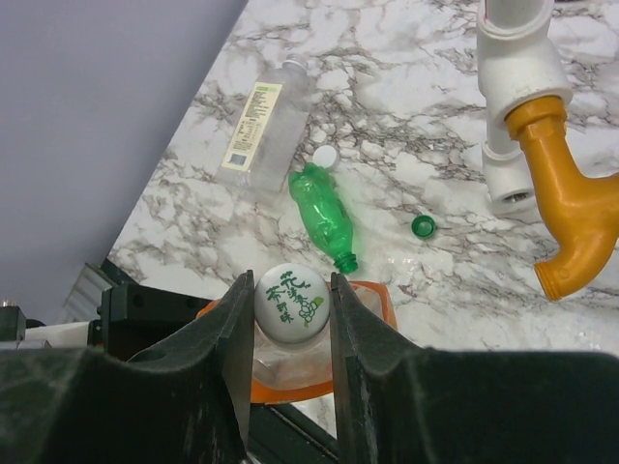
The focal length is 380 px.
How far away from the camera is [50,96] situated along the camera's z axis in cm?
56.7

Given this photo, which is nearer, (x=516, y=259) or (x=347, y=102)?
(x=516, y=259)

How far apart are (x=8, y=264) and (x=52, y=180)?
6.06 inches

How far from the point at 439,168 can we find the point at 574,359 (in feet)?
1.67

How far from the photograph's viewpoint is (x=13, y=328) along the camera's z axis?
0.525 feet

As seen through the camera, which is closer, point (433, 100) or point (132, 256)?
point (433, 100)

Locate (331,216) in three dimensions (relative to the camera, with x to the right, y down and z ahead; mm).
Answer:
(24, -24, 496)

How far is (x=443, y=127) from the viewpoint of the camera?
52.0cm

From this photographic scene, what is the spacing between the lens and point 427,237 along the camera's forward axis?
0.49m

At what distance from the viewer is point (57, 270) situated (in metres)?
0.68

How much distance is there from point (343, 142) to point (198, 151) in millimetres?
279

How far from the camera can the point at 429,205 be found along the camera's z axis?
1.647 ft

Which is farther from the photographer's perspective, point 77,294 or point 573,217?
point 77,294

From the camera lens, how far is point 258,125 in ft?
1.77

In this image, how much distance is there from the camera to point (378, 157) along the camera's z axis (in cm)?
54.7

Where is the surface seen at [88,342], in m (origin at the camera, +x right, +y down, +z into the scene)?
(-0.121, 0.058, 0.203)

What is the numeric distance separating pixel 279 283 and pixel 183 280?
1.768ft
